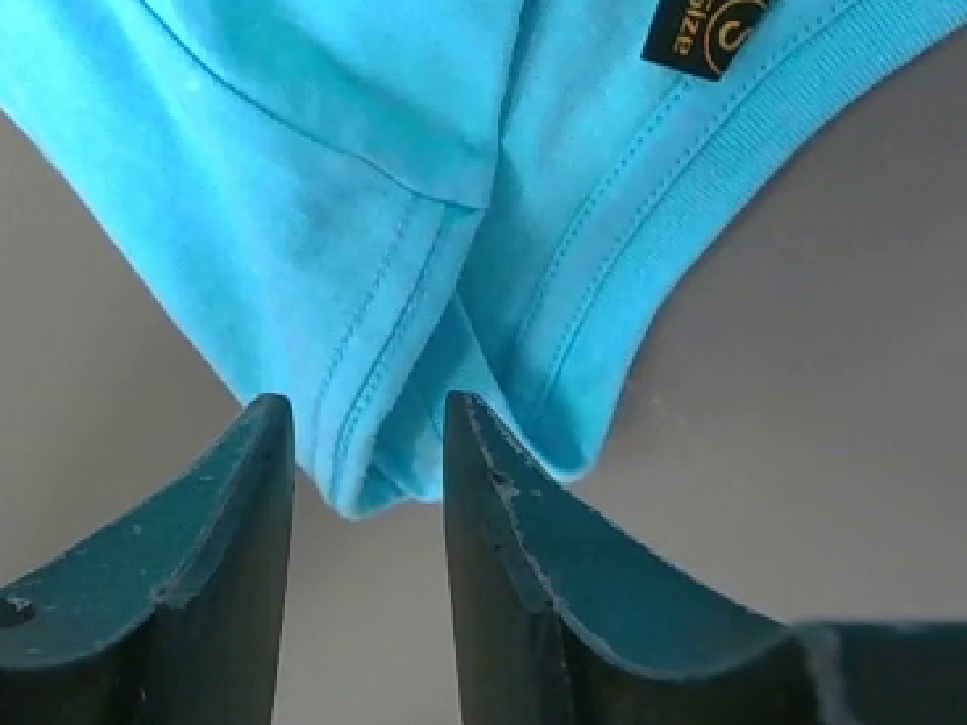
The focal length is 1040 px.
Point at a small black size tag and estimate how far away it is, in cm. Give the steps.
Location: (710, 22)
Edge pixels: (660, 5), (748, 34)
Size in pixels = √((748 − 660)² + (34 − 5)²) = 93 px
Physical size ≈ 1.4 cm
Depth = focal length × physical size ÷ size in pixels = 1040 × 1.4 ÷ 93 = 15.7 cm
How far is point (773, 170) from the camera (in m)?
0.174
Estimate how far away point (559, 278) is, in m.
0.191
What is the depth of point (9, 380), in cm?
24.7
